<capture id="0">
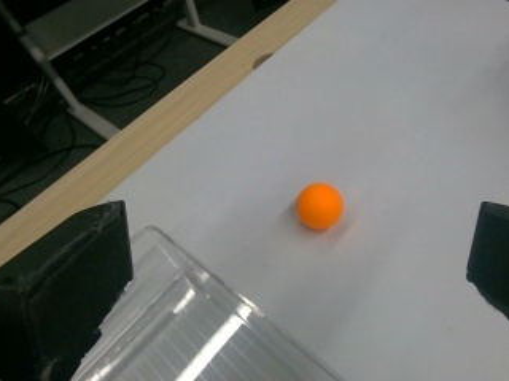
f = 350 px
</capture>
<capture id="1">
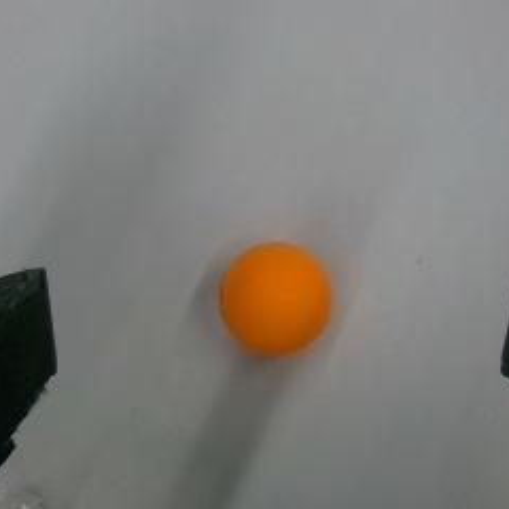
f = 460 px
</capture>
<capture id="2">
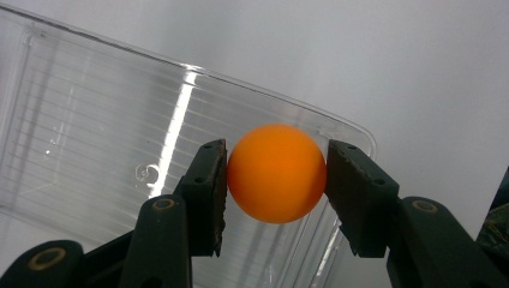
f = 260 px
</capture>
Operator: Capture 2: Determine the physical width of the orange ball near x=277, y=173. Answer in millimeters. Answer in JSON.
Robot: {"estimate_mm": 32}
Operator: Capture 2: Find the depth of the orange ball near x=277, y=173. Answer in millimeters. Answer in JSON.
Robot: {"estimate_mm": 78}
